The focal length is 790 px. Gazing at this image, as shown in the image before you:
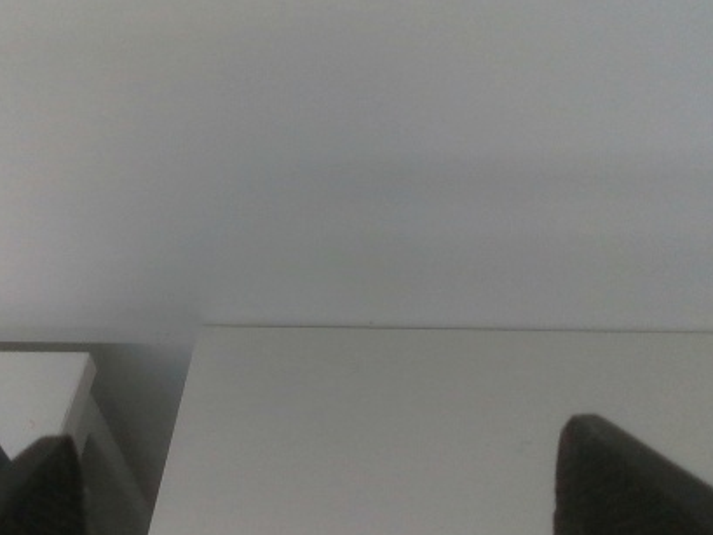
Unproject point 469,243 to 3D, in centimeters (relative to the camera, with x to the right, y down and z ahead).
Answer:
(9.1, -2.0, 64.4)

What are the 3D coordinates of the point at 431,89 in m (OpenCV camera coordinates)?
(0.051, -0.122, 0.551)

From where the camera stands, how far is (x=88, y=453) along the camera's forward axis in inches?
29.19

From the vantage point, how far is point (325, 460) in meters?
0.633

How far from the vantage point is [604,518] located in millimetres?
102

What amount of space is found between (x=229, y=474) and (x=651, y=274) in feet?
1.237

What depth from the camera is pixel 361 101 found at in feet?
1.841

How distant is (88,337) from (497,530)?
0.432 meters

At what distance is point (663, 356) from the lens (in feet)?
2.218

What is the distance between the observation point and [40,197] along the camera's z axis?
0.644 metres

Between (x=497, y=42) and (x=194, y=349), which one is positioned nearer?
(x=497, y=42)

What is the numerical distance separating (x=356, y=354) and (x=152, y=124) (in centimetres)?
27.0

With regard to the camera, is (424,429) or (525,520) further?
(424,429)

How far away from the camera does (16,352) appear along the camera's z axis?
0.774 metres

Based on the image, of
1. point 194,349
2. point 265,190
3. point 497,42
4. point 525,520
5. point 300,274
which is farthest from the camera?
point 194,349

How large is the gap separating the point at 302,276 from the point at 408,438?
165mm

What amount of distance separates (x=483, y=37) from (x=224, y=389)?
368 mm

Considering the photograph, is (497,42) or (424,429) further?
(424,429)

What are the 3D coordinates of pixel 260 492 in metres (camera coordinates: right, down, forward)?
(-0.076, 0.178, 0.618)

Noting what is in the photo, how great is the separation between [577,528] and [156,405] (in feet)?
2.550

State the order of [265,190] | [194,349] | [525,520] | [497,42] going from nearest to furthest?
[497,42], [525,520], [265,190], [194,349]

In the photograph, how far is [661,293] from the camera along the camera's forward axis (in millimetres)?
666

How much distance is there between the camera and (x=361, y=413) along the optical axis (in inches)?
26.07
